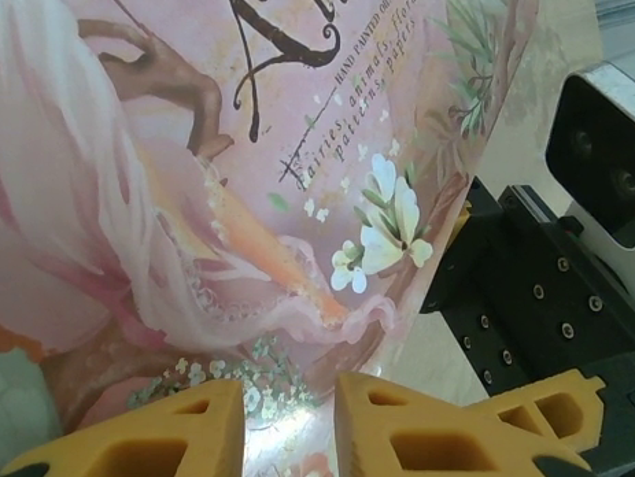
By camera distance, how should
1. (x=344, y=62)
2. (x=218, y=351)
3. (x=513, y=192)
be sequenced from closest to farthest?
(x=218, y=351)
(x=344, y=62)
(x=513, y=192)

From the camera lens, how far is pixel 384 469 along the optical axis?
0.064 metres

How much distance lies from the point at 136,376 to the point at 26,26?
0.186 ft

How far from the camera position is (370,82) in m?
0.128

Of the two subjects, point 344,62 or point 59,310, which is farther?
point 344,62

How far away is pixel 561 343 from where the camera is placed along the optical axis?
180 mm

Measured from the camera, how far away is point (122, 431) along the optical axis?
0.072 meters

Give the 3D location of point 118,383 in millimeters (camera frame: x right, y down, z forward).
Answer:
(-32, 23, 85)

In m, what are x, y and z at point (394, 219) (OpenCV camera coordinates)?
(0.019, -0.005, 0.137)

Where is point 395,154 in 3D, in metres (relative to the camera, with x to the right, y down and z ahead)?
(0.020, -0.022, 0.137)

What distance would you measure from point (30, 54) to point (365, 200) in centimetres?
7.9

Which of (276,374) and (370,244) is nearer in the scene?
(276,374)

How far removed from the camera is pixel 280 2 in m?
0.107

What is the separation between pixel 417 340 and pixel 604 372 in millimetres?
147

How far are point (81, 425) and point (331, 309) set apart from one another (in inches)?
2.25

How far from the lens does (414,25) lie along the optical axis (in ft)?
0.459

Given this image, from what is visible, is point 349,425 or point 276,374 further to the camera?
point 276,374

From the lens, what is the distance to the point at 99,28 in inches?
3.18

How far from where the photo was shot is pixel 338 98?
120 mm

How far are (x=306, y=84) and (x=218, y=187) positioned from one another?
32 mm

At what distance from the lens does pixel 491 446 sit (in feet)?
0.227

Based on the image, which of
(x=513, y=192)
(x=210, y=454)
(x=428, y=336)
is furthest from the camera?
(x=428, y=336)
